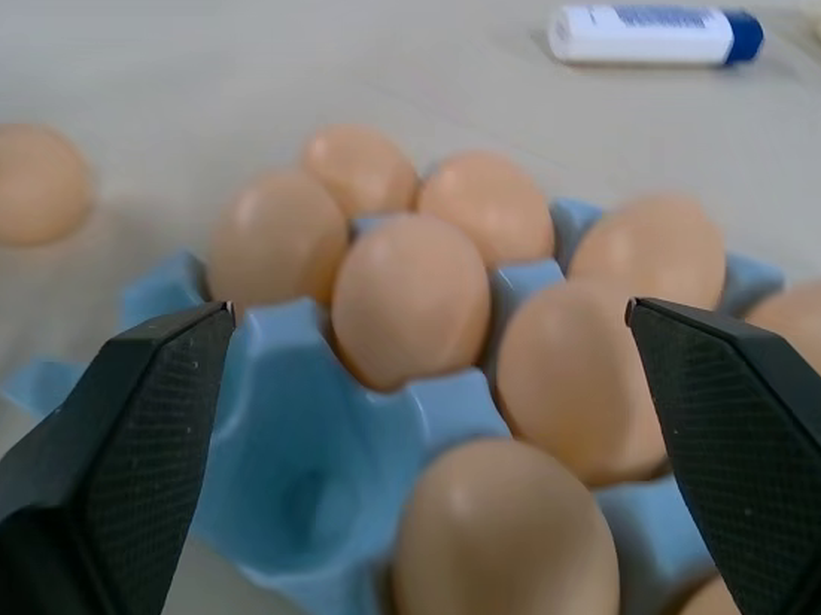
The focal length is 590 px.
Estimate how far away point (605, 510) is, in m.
0.115
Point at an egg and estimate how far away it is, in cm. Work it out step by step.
Position in the image: (505, 554)
Edge pixels: (397, 543), (613, 543)
Span in the image = 613 - 397 = 216 px
Actual span ~ 3.9 cm
Distance from the camera = focal length * actual span / span in the image = 590 * 3.9 / 216 = 10.7 cm
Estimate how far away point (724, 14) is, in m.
0.381
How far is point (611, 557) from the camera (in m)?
0.106
